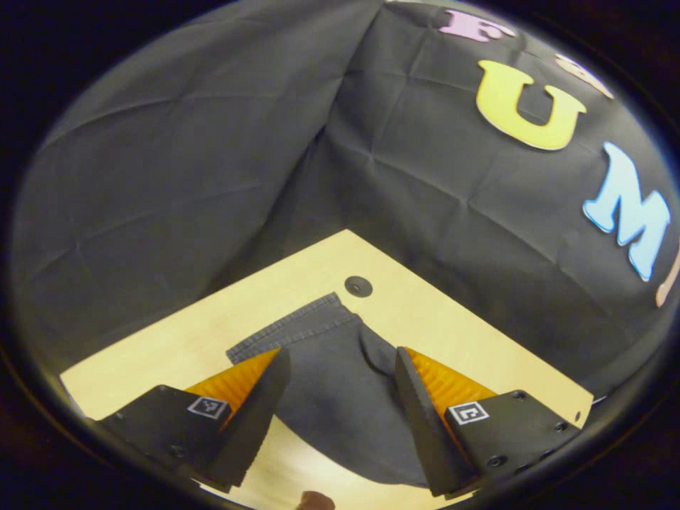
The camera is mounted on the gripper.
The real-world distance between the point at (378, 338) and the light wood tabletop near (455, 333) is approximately 16.8 centimeters.
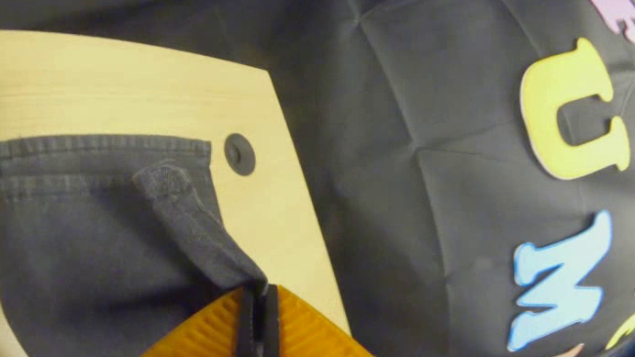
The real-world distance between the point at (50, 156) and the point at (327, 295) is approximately 42.6 centimeters.
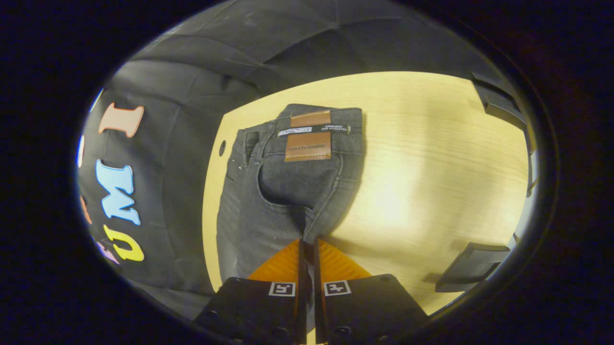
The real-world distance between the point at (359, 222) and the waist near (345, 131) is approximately 9.8 centimeters.
